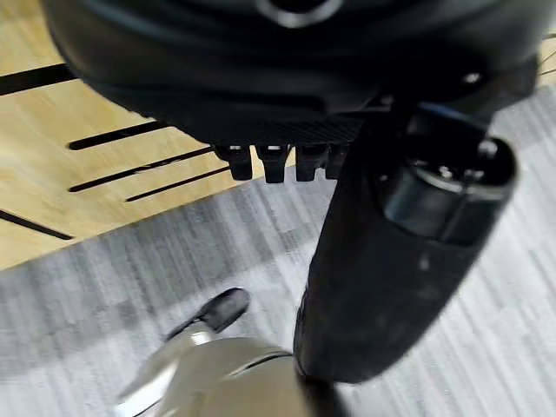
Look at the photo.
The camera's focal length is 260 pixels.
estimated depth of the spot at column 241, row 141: 8 centimeters
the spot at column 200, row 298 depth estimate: 63 centimeters
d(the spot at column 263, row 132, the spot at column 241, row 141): 1 centimeter
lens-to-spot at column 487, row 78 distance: 5 centimeters
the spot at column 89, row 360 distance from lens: 56 centimeters
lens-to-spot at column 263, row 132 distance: 7 centimeters
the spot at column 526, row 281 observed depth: 85 centimeters
